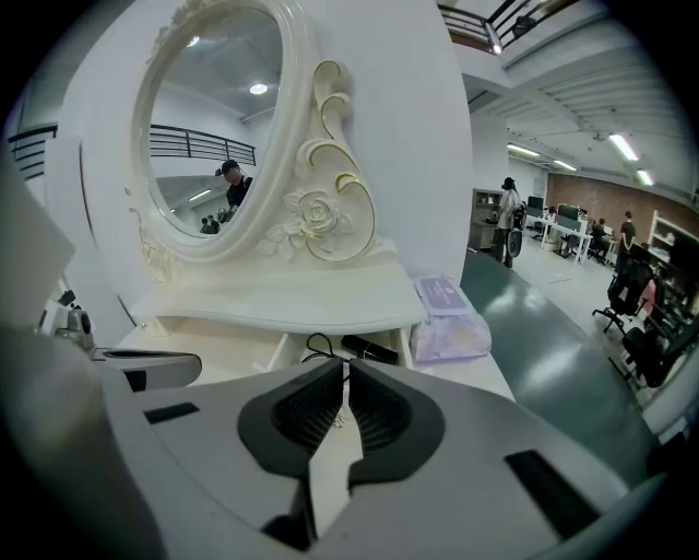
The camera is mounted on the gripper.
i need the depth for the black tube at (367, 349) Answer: Roughly 194 mm
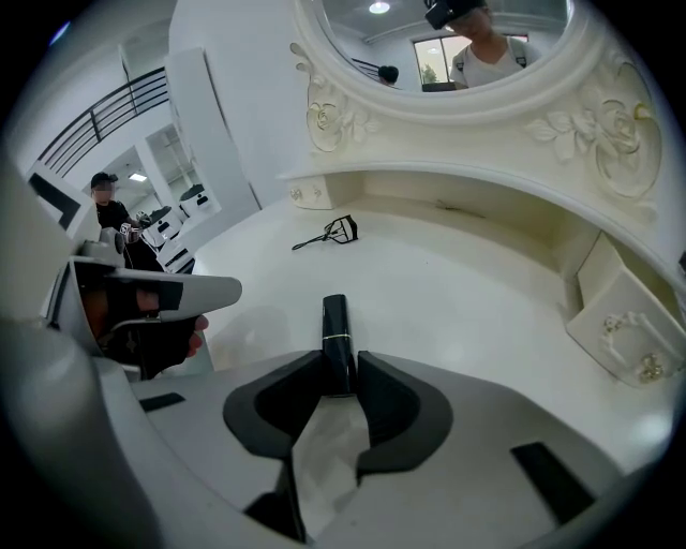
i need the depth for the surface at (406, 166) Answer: Roughly 165 mm
